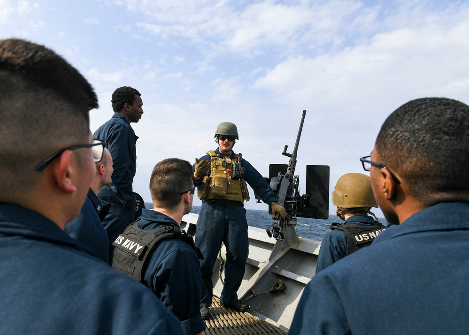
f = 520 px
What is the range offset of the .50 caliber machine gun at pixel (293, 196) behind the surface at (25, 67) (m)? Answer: Estimated 2.66m.
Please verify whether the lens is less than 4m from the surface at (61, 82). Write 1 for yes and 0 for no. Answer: 1
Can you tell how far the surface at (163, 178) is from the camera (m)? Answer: It's about 2.75m away.
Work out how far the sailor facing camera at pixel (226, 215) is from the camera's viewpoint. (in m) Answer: Estimated at 4.16m.
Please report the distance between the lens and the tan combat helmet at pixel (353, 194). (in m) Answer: 3.21m from the camera.
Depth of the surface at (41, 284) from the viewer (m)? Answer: Close to 1.77m.
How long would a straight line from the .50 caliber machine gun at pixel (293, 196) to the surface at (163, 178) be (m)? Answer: Around 1.98m, point to point.
